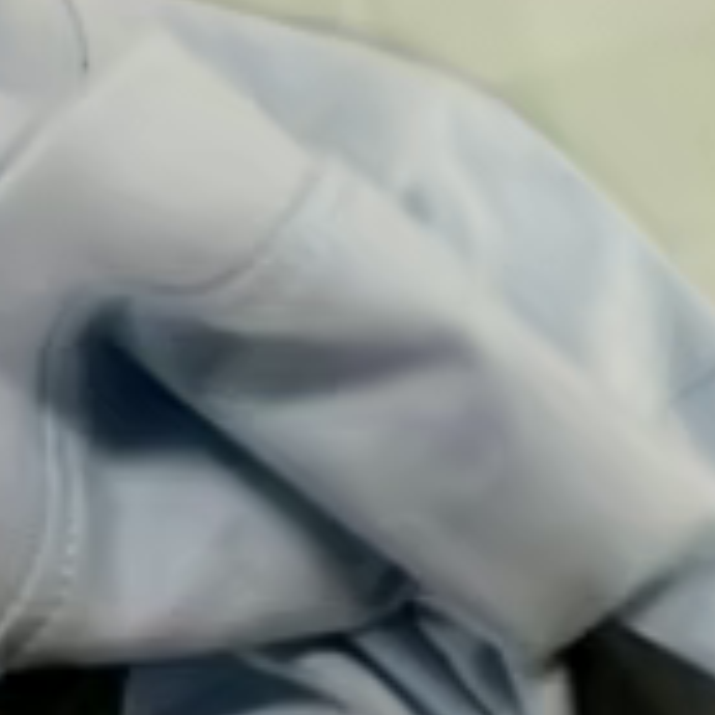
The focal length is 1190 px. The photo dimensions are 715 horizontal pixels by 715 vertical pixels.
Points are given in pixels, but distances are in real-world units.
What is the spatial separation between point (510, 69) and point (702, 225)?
0.170ft

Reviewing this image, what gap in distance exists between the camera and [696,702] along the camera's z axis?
0.501 ft

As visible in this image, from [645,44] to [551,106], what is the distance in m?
0.023

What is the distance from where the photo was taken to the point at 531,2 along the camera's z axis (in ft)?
0.810

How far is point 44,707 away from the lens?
152 millimetres

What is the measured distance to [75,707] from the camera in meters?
0.160

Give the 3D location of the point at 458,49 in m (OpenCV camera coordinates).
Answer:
(0.021, -0.063, 0.246)

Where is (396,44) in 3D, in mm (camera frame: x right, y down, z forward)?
(8, -64, 245)

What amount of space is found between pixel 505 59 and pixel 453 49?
0.011 metres

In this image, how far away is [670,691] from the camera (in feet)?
0.514

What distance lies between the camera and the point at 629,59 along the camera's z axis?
0.249m

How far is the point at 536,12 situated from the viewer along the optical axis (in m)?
0.247

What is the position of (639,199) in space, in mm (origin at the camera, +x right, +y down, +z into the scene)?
(59, -33, 251)

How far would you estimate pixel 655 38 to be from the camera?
250mm

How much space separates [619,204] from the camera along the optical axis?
0.821 ft
